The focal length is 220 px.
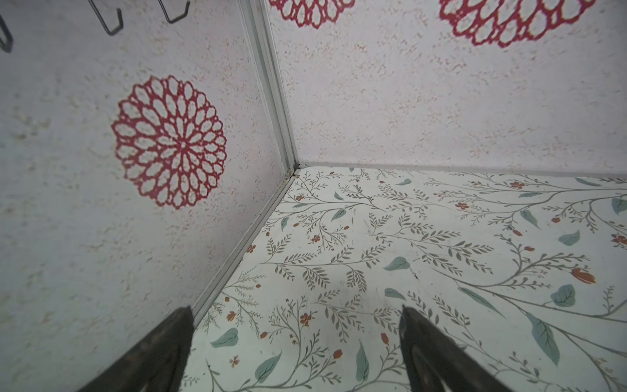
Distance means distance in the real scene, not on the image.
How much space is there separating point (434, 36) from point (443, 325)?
1.219 ft

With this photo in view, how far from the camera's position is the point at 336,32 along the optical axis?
0.381 m

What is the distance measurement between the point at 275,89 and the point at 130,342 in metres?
0.461

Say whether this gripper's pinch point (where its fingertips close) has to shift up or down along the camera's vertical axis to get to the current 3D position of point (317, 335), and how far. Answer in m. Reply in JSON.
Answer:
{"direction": "down", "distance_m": 0.093}

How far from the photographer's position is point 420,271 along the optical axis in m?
0.267

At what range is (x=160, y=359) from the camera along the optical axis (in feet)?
0.212

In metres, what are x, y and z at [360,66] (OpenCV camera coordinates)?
(0.119, -0.216, 0.395)

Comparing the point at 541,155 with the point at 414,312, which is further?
the point at 541,155

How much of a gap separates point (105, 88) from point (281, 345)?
1.050ft

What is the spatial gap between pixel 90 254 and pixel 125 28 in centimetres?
23.5

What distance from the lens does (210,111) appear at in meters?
0.354

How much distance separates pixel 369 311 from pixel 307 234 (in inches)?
5.49

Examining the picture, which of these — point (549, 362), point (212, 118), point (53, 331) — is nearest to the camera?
point (549, 362)

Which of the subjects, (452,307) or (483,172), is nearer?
(452,307)

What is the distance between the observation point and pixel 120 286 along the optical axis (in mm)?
262

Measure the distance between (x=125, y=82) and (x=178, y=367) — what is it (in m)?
0.290

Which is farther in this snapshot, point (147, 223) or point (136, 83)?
point (147, 223)

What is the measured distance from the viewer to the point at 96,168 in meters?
0.233

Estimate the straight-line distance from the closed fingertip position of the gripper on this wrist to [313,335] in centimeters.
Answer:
17.5

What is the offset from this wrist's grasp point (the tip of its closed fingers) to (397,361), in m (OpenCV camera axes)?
(0.098, 0.097, 0.113)

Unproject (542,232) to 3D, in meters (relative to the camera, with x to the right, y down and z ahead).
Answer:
(0.305, 0.044, 0.270)

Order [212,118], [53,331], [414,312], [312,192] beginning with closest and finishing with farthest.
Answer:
[414,312], [53,331], [212,118], [312,192]

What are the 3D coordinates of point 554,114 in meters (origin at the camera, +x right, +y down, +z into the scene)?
(0.389, -0.111, 0.328)

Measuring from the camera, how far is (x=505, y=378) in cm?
18.4

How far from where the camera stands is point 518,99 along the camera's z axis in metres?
0.334

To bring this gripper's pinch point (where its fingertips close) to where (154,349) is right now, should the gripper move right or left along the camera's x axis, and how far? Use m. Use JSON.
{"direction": "left", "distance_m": 0.040}

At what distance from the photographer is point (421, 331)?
80 mm
